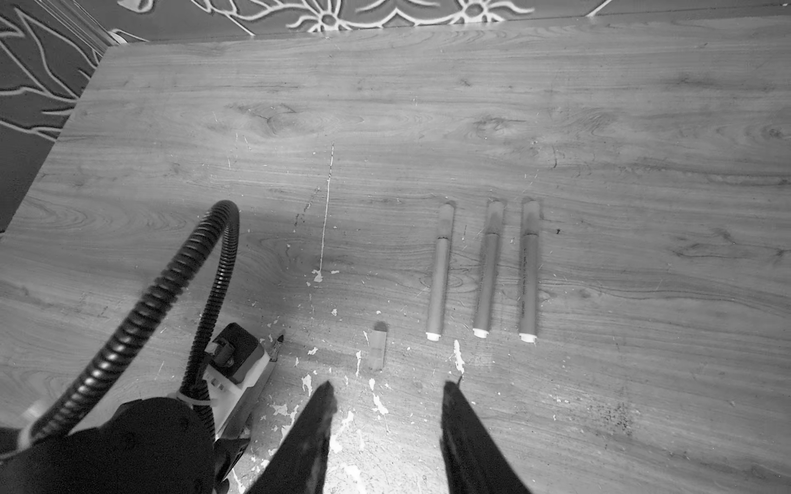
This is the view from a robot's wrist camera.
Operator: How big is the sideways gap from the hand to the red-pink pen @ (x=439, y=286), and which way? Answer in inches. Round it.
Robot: 2 right
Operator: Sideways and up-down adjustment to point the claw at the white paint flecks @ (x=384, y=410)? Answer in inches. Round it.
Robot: 0 right, 7 down
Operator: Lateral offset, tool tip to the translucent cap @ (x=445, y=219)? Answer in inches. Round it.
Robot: 3 right
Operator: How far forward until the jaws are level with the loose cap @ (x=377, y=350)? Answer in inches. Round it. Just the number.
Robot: 6
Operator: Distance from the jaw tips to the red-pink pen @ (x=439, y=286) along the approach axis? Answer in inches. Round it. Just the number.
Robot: 7
